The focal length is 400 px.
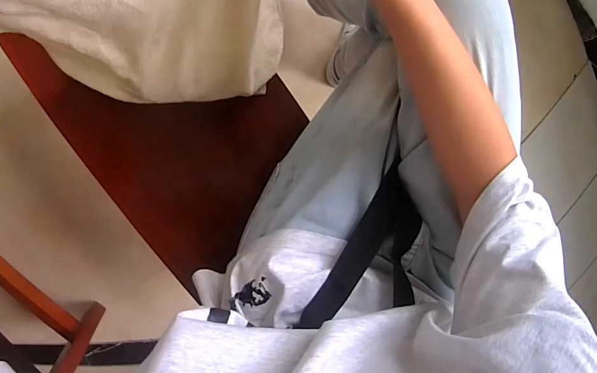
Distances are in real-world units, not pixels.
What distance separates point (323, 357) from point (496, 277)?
14.3 centimetres

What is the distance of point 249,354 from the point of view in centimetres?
31.7

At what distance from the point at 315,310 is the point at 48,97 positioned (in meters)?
0.44

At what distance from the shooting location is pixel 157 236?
1.771ft

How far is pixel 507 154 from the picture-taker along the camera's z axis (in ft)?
1.01

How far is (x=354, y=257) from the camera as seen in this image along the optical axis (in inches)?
15.05

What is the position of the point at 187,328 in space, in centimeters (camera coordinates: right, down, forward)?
(-8.8, 12.3, 31.5)

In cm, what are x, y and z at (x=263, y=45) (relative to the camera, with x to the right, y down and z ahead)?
(-3.7, -16.3, 44.1)

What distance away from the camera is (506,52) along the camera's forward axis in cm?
32.5

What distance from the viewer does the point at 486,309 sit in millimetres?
268

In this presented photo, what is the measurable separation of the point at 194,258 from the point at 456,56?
435 mm

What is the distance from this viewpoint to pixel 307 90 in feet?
3.21

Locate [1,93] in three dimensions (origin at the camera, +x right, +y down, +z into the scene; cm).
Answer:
(-81.2, -25.3, 84.4)

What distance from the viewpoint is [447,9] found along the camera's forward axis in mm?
312

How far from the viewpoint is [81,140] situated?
18.93 inches

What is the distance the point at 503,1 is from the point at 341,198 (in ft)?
0.85
